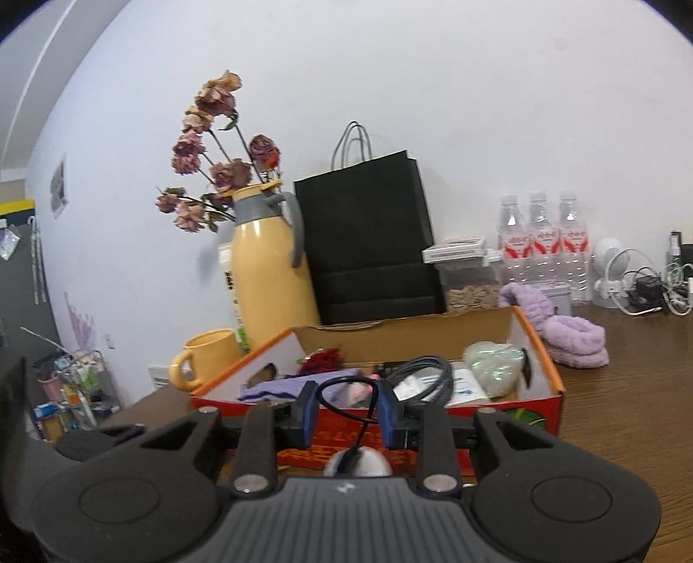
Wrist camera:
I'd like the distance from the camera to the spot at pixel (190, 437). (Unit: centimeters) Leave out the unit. 7.1
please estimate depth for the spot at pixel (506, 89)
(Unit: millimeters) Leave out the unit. 486
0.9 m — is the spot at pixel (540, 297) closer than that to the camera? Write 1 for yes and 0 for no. 1
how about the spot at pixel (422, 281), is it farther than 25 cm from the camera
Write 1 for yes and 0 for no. 1
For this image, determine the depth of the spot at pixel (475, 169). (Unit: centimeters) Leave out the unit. 57.1
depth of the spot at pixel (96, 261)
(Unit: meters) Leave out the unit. 1.231
